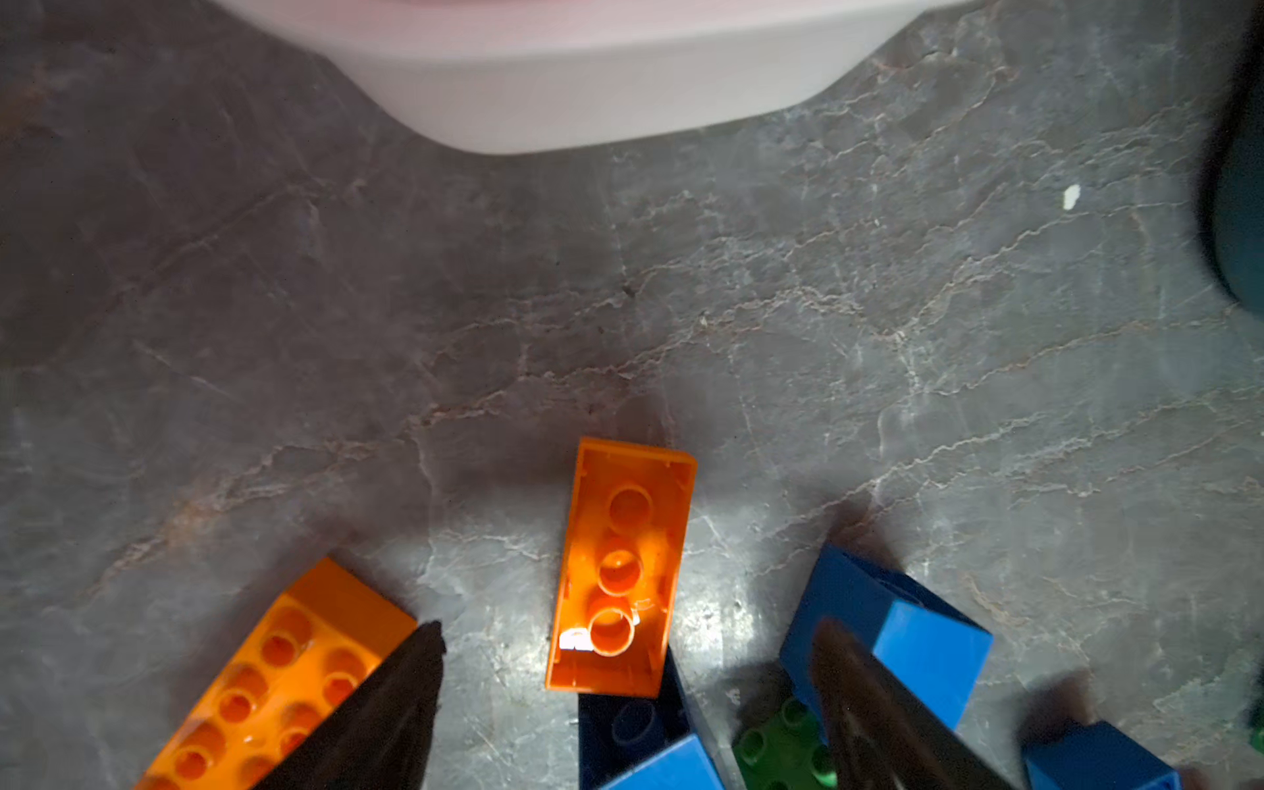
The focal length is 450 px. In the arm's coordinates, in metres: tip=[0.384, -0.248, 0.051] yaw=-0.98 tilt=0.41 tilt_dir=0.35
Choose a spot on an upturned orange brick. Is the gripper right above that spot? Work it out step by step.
Upturned orange brick: at (618, 568)
Going straight down, the gripper lands at: (612, 584)
Offset right in the picture ≈ 0.002 m
Offset up in the picture ≈ 0.003 m
Picture right, in the arm's axes = (cos(yaw), sin(yaw)) = (cos(-0.98), sin(-0.98)) = (0.557, -0.830)
Picture up, in the arm's axes = (-sin(yaw), cos(yaw)) = (0.830, 0.557)
Move = offset right * picture right + offset up * picture up = 0.002 * (0.557, -0.830) + 0.003 * (0.830, 0.557) = (0.004, 0.000) m
New position = tip + move = (0.384, -0.248) + (0.004, 0.000) = (0.388, -0.248) m
Distance to move = sqrt(0.004^2 + 0.000^2) = 0.004 m
Lined up (within 0.02 m)? 0.004 < 0.02, so yes
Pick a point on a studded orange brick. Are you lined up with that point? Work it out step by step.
Studded orange brick: at (274, 677)
Going straight down, the gripper lands at: (612, 584)
Offset right in the picture ≈ -0.082 m
Offset up in the picture ≈ -0.014 m
Picture right, in the arm's axes = (cos(yaw), sin(yaw)) = (cos(-0.98), sin(-0.98)) = (0.557, -0.830)
Picture up, in the arm's axes = (-sin(yaw), cos(yaw)) = (0.830, 0.557)
Move = offset right * picture right + offset up * picture up = -0.082 * (0.557, -0.830) + (-0.014) * (0.830, 0.557) = (-0.057, 0.060) m
New position = tip + move = (0.384, -0.248) + (-0.057, 0.060) = (0.327, -0.188) m
Distance to move = sqrt((-0.057)^2 + 0.060^2) = 0.083 m
Lined up (within 0.02 m)? 0.083 >= 0.02, so no
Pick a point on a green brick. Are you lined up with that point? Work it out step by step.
Green brick: at (779, 753)
Going straight down, the gripper lands at: (612, 584)
Offset right in the picture ≈ 0.052 m
Offset up in the picture ≈ -0.054 m
Picture right, in the arm's axes = (cos(yaw), sin(yaw)) = (cos(-0.98), sin(-0.98)) = (0.557, -0.830)
Picture up, in the arm's axes = (-sin(yaw), cos(yaw)) = (0.830, 0.557)
Move = offset right * picture right + offset up * picture up = 0.052 * (0.557, -0.830) + (-0.054) * (0.830, 0.557) = (-0.016, -0.073) m
New position = tip + move = (0.384, -0.248) + (-0.016, -0.073) = (0.368, -0.321) m
Distance to move = sqrt((-0.016)^2 + (-0.073)^2) = 0.075 m
Lined up (within 0.02 m)? 0.075 >= 0.02, so no
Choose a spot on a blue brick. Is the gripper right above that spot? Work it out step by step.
Blue brick: at (889, 629)
Going straight down, the gripper lands at: (612, 584)
Offset right in the picture ≈ 0.070 m
Offset up in the picture ≈ -0.006 m
Picture right, in the arm's axes = (cos(yaw), sin(yaw)) = (cos(-0.98), sin(-0.98)) = (0.557, -0.830)
Picture up, in the arm's axes = (-sin(yaw), cos(yaw)) = (0.830, 0.557)
Move = offset right * picture right + offset up * picture up = 0.070 * (0.557, -0.830) + (-0.006) * (0.830, 0.557) = (0.034, -0.061) m
New position = tip + move = (0.384, -0.248) + (0.034, -0.061) = (0.418, -0.309) m
Distance to move = sqrt(0.034^2 + (-0.061)^2) = 0.070 m
Lined up (within 0.02 m)? 0.070 >= 0.02, so no
